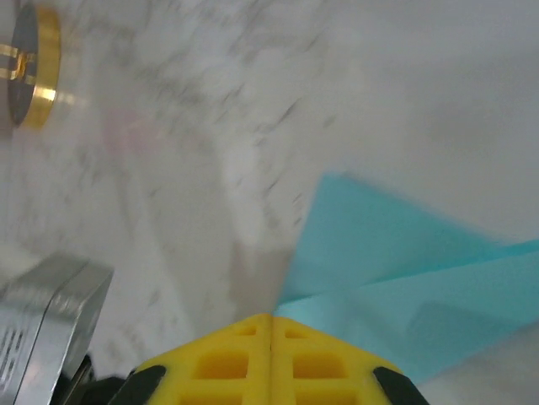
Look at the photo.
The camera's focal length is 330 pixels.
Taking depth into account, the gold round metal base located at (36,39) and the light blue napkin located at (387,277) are 17.5 in apart.
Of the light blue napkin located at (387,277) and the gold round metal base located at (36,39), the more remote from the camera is the gold round metal base.
